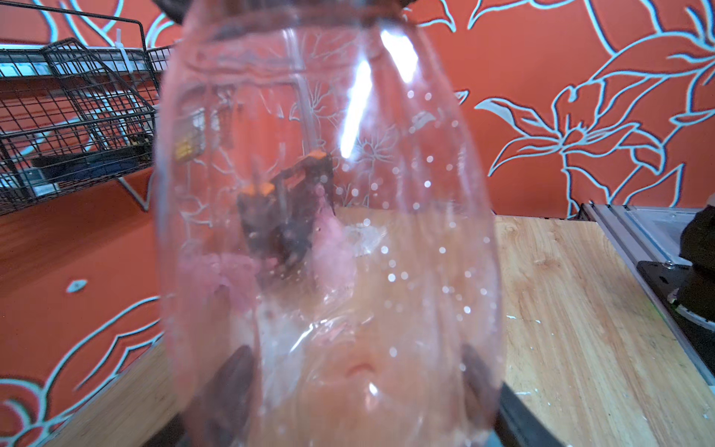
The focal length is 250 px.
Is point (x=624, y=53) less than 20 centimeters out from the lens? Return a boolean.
False
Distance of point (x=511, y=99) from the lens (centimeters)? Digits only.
56.8
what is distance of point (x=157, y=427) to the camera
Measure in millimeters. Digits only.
299
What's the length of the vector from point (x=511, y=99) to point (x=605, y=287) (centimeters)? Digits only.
39.8
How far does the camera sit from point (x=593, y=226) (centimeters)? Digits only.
51.8
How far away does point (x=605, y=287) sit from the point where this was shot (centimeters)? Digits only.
38.8
